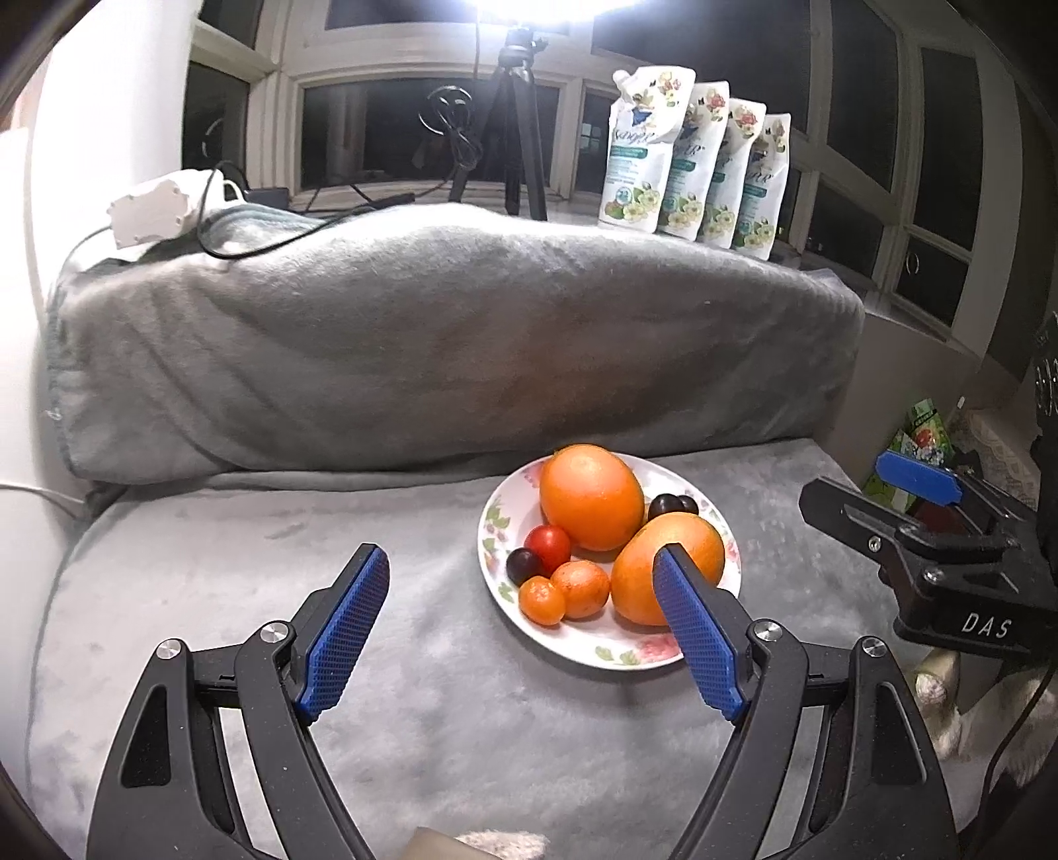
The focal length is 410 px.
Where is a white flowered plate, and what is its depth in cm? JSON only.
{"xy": [604, 640], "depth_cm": 20.9}
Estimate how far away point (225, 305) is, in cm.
20.4
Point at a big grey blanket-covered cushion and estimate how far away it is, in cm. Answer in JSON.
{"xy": [457, 341], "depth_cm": 25.5}
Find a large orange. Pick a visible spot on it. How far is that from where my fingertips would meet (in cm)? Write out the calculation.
Where the fingertips would meet: pixel (520, 545), depth ≈ 13.1 cm
Large orange: pixel (589, 494), depth ≈ 24.9 cm
Forward = object depth − fingertip depth = 24.9 − 13.1 = 11.8 cm
Right of the fingertips ≈ 4.3 cm
Down from the fingertips ≈ -0.1 cm
Total distance = √(forward² + right² + down²) = √(11.8² + 4.3² + (-0.1)²) = 12.6 cm
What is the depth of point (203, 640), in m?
0.18
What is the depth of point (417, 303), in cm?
23.5
